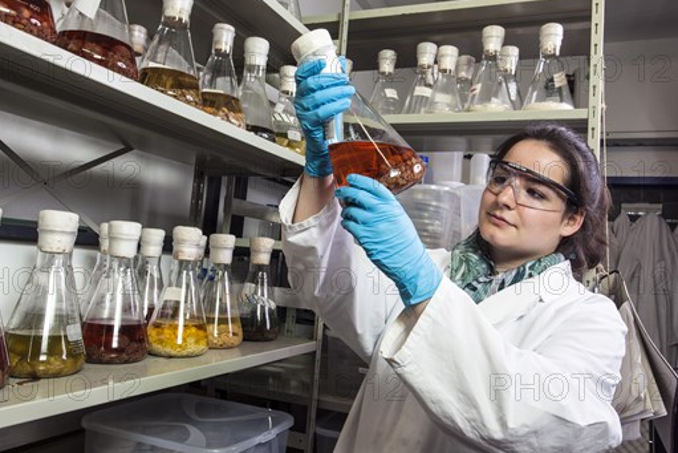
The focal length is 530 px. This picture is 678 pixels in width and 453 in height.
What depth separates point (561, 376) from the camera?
741mm

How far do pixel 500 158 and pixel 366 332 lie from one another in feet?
1.53

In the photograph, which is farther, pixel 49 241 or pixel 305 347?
pixel 305 347

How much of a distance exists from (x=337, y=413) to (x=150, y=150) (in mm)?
997

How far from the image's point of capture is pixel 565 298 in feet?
3.19

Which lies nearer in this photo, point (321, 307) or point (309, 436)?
point (321, 307)

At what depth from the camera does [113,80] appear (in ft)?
2.60

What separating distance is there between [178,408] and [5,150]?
2.29 ft

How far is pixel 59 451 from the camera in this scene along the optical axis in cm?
124

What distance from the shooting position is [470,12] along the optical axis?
1616mm

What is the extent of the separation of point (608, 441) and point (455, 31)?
1.37 meters

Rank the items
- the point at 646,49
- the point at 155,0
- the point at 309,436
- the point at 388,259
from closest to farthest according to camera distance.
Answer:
the point at 388,259 → the point at 155,0 → the point at 309,436 → the point at 646,49

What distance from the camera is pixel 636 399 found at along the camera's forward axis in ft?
4.36

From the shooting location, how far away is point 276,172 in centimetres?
159

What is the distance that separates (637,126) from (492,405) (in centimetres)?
334

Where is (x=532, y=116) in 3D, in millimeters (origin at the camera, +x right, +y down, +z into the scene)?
(531, -302, 1424)

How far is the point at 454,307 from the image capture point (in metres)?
0.73

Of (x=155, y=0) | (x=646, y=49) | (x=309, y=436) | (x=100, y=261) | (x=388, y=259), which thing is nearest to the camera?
(x=388, y=259)

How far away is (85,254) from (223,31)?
2.03 ft

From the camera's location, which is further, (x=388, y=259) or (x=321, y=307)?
(x=321, y=307)

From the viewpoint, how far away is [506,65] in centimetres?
157

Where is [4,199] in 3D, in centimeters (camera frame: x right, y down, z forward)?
(-69, -6, 112)

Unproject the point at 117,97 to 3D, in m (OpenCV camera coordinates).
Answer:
(-0.37, -0.21, 0.88)
